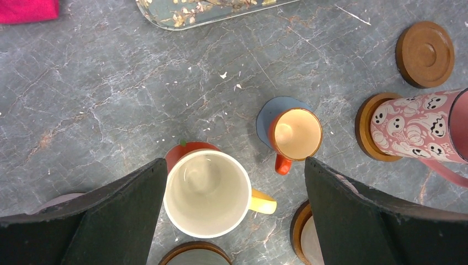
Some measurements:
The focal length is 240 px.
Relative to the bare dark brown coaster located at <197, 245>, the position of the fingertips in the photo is higher.
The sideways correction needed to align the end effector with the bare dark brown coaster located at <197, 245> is 0.051 meters left.
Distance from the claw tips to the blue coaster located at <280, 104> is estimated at 0.211 meters.
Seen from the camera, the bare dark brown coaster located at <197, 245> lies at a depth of 0.310 meters.
